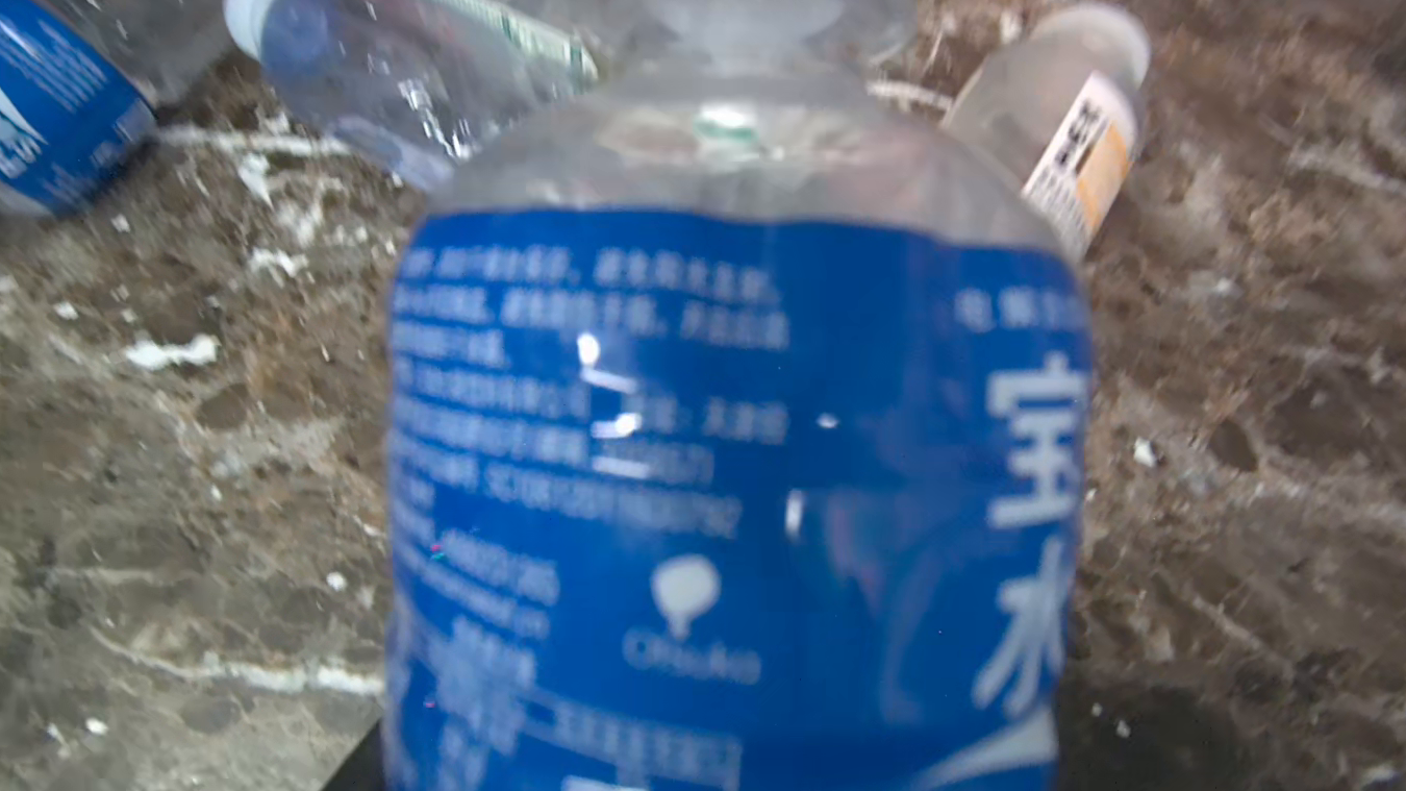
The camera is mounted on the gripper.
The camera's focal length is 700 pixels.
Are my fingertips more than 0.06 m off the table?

yes

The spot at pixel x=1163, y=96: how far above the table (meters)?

0.000 m

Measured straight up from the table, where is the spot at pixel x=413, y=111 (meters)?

0.046 m

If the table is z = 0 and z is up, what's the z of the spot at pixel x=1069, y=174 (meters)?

0.056 m

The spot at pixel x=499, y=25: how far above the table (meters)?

0.046 m

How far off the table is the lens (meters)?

0.225 m

